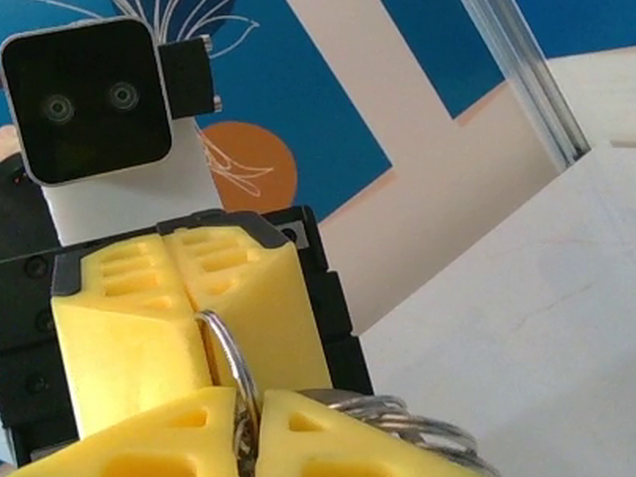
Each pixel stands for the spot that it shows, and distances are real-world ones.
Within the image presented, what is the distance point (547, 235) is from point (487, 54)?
27.8 centimetres

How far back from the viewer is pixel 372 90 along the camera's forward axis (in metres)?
0.826

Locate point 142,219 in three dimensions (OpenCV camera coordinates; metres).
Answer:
(-0.052, -0.005, 0.177)

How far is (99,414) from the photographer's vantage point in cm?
10.6

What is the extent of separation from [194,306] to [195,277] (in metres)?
0.013

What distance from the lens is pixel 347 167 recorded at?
0.831 m

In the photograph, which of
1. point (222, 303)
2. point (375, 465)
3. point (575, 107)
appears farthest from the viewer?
point (575, 107)

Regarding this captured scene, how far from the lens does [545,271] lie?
70.1 centimetres

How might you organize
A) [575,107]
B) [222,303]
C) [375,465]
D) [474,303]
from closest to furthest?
[375,465]
[222,303]
[474,303]
[575,107]

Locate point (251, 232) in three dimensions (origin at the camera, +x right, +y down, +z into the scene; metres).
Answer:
(-0.016, -0.001, 0.141)

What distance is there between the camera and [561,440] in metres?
0.511

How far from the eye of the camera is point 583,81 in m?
0.833

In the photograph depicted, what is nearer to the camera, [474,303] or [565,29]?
[474,303]

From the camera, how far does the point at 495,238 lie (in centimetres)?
82.0

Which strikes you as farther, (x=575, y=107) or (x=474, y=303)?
(x=575, y=107)

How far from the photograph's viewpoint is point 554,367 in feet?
1.893

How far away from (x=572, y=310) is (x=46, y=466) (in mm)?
622

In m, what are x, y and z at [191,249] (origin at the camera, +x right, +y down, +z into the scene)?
(-0.028, 0.002, 0.135)

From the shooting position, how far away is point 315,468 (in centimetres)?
7.3

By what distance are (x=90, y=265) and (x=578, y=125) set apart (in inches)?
34.91

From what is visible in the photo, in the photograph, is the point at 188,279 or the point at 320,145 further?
the point at 320,145

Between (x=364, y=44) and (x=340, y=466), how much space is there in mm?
792

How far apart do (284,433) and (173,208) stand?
4.49 inches
